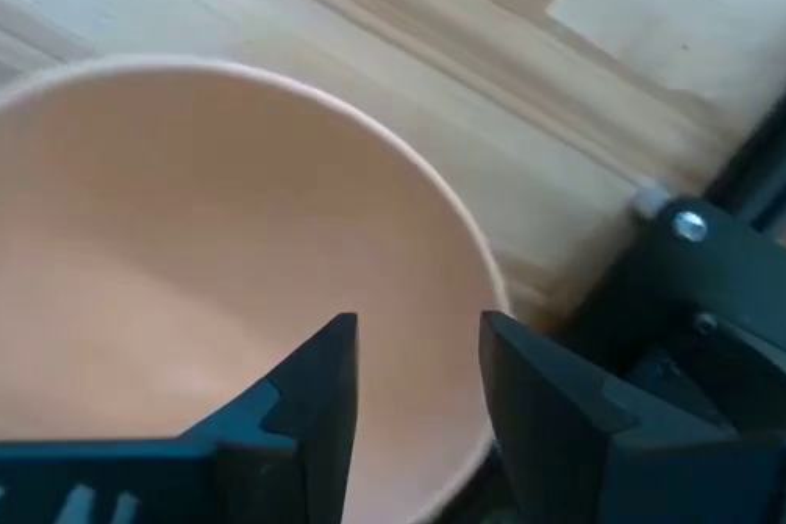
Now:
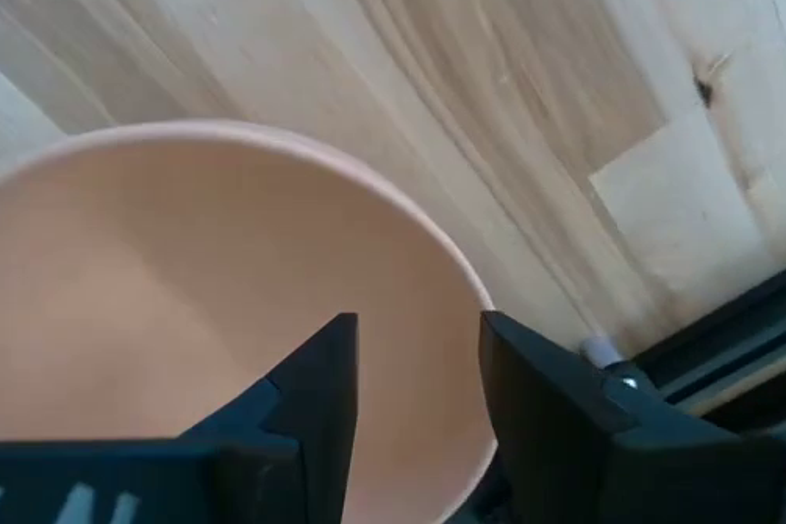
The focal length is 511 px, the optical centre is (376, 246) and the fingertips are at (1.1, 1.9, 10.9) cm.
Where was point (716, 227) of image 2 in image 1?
[727, 1]
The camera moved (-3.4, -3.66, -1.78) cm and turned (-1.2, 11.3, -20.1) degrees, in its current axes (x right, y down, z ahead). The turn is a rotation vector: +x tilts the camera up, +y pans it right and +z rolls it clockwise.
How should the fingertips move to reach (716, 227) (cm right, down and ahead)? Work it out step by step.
Same point in image 1: (727, 1)
Lens distortion: small
Corrected for the turn = (727, 1) rotated by (1.2, -11.3, 20.1) degrees = (653, 122)
Disparity in y = 122 − 227 = -105 px
Pixels from centre = 122 − 246 = -124 px
Depth = (focal length × move down − pixels from centre × move ahead) / disparity = (511 × (-3.66) − (-124) × (-1.78)) / (-105) = (-1870.26 − 220.72) / (-105) = -2090.98 / (-105) = 19.9 cm
Right of the camera ≈ 13.4 cm
Down from the camera ≈ -0.7 cm
From the fingertips = (right, down, depth) − fingertips = (13.4, -0.7, 19.9) − (1.1, 1.9, 10.9) = (12.3, -2.6, 9.0) cm
Would closing now pinch that exact spot? no
